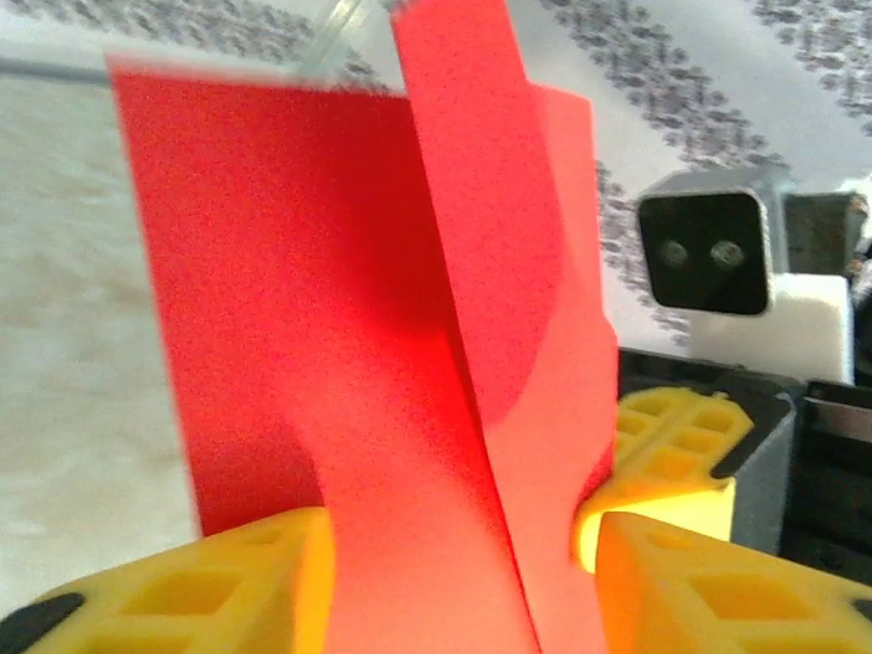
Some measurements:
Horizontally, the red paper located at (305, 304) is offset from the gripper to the left.
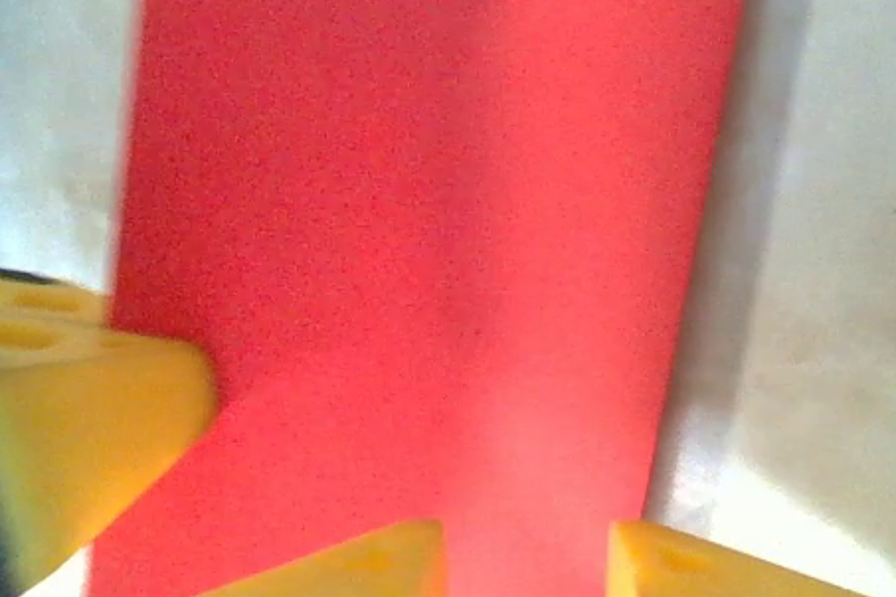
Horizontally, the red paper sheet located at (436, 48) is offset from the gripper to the left.
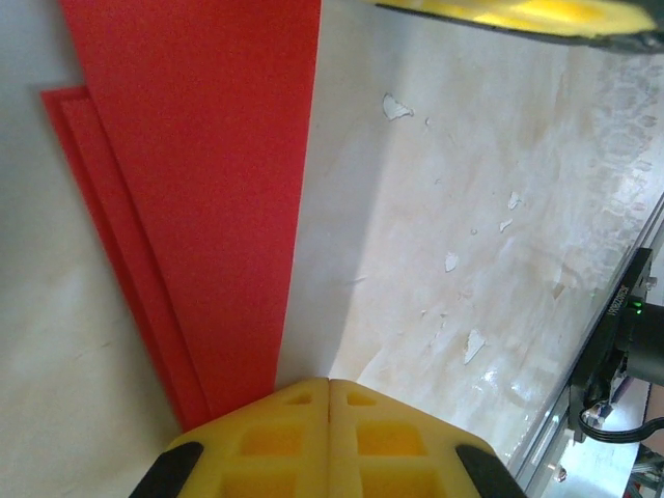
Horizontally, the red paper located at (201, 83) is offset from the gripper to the left.
